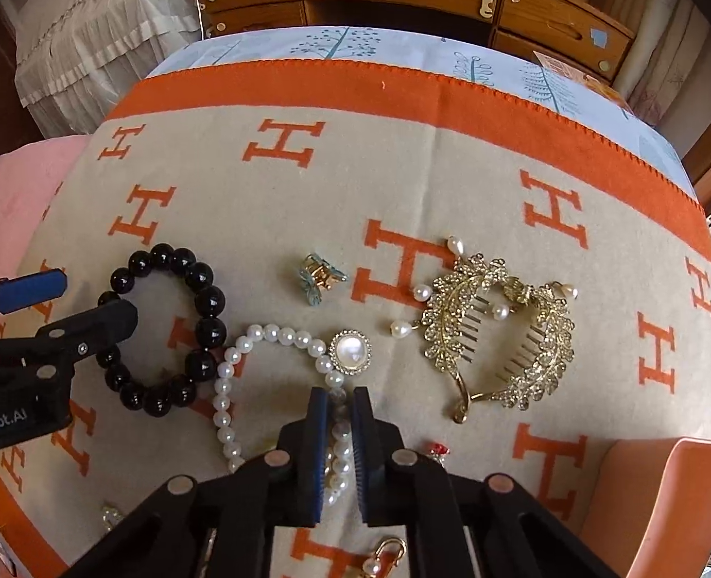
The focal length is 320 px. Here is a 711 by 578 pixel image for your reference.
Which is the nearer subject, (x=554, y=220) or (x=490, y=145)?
(x=554, y=220)

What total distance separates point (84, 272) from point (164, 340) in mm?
99

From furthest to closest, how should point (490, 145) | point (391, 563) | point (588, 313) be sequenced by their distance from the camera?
point (490, 145), point (588, 313), point (391, 563)

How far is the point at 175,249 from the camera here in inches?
6.18

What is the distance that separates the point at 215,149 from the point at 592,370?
262mm

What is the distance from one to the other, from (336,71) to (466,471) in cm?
28.2

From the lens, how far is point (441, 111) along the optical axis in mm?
191

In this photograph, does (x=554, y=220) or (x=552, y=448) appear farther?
(x=554, y=220)

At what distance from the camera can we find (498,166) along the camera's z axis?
17.1cm

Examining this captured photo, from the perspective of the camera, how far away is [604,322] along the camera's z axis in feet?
0.438

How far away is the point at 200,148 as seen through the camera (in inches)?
7.38

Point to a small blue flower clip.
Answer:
[318, 278]

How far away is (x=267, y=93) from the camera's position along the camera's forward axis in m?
0.207

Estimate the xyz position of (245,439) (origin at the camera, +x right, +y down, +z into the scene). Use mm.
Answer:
(-47, 65, 120)

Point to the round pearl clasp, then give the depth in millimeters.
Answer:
(350, 352), 132 millimeters

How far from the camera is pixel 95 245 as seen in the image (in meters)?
0.164

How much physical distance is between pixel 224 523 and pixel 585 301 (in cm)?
18.2

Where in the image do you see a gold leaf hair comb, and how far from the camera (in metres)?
(501, 330), 0.133 metres

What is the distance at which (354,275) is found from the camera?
0.146 metres

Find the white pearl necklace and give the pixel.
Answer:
(254, 338)

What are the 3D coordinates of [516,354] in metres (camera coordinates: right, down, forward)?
(0.071, 0.028, 0.124)

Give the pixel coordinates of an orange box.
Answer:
(666,500)
